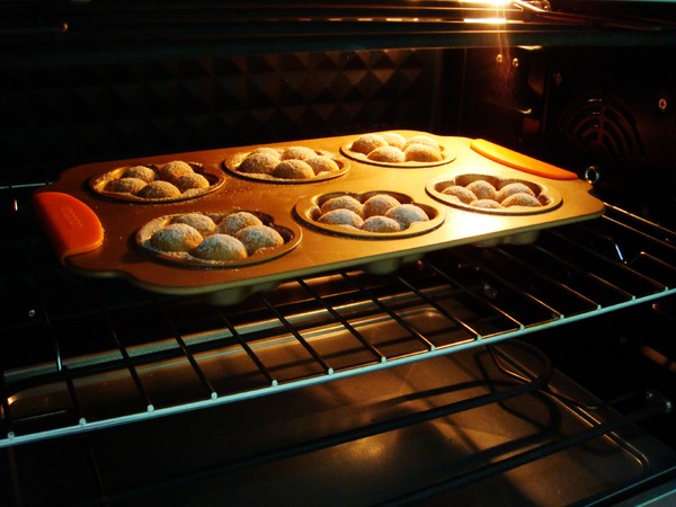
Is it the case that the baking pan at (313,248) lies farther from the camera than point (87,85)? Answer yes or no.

No

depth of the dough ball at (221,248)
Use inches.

~22.3 in

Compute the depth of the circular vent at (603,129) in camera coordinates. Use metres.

~0.669 m

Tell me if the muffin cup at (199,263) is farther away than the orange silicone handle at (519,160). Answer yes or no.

No

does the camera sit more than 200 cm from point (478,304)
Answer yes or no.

No

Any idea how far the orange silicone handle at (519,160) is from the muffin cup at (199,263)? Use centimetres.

~24.9 cm

